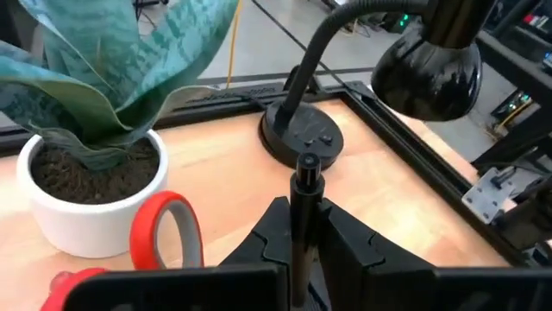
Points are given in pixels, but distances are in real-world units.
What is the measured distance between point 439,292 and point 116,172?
0.233m

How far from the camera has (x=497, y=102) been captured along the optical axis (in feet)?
10.414

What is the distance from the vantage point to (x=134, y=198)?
0.202 m

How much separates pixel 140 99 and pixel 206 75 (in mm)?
1957

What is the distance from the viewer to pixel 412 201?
431 mm

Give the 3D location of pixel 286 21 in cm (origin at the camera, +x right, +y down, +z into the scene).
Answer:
(10.1, -158.6, 321.9)

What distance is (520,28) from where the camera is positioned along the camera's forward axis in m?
0.881

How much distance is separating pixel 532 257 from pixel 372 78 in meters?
0.362

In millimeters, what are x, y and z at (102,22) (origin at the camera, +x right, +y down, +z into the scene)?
(-115, -88, 180)

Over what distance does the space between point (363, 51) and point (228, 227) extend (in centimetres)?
360.1

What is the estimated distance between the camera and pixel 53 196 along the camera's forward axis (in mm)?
189

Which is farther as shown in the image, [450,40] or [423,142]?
[423,142]

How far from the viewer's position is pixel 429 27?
0.976 ft

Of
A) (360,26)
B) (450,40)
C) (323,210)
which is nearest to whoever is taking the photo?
(323,210)

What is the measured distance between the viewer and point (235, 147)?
37.4 cm

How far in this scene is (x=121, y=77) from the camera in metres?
0.190

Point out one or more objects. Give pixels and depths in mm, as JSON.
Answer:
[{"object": "black pen", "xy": [304, 203], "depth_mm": 89}]

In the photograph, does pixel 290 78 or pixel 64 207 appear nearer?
pixel 64 207
